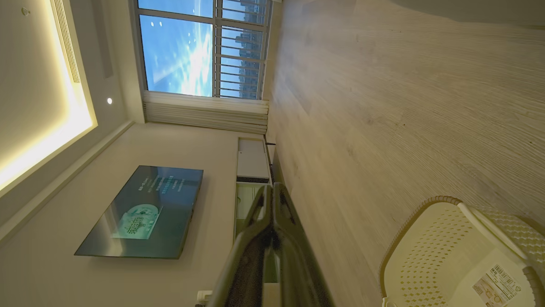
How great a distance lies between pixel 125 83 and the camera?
3.775 meters

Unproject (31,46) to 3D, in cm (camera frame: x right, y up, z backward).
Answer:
(-275.3, 122.4, -247.4)

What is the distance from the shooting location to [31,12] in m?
2.439

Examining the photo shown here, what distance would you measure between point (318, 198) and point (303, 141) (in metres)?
0.555

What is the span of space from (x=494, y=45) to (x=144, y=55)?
15.584 ft

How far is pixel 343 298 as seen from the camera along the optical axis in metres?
1.035

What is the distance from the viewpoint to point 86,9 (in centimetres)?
305.1

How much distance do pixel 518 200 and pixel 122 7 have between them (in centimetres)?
459.5

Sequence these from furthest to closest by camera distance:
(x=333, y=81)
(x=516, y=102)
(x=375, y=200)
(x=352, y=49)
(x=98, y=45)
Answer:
1. (x=98, y=45)
2. (x=333, y=81)
3. (x=352, y=49)
4. (x=375, y=200)
5. (x=516, y=102)

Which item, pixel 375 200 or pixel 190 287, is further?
pixel 190 287

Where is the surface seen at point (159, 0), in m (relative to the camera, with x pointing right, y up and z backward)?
(-1.872, 2.534, -3.734)

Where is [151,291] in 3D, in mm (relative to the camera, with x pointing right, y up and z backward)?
(-804, -917, -1500)

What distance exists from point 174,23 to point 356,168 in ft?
13.728

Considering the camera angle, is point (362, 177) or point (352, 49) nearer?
point (362, 177)

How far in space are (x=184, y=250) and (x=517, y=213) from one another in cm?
190.5

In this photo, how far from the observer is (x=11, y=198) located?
2.043m

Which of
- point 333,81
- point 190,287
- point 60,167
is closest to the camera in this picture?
point 333,81

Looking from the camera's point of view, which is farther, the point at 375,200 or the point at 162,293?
the point at 162,293

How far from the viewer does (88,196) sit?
2280 mm

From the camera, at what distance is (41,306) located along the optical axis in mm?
1344

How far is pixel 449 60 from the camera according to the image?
0.574 meters

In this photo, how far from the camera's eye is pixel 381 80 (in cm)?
86.2

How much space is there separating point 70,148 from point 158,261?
2.187 metres
